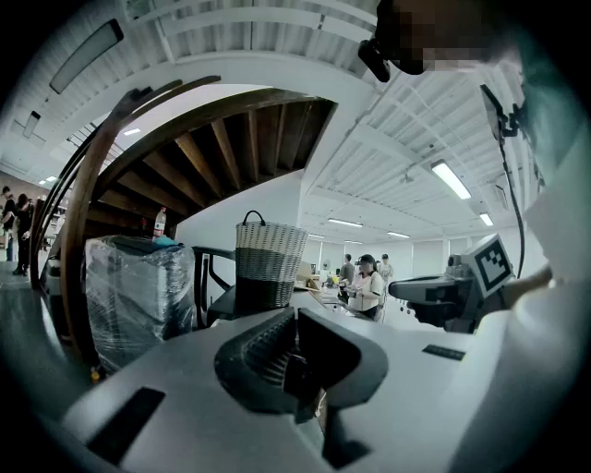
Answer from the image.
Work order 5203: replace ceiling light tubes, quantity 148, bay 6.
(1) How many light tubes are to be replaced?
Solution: 148 tubes
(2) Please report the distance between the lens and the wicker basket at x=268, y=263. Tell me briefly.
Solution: Approximately 2.2 ft.
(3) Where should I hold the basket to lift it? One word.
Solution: Handle
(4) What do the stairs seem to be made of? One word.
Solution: Wood
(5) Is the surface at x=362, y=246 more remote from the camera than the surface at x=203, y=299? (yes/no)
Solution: Yes.
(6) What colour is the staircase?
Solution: The staircase is dark brown.
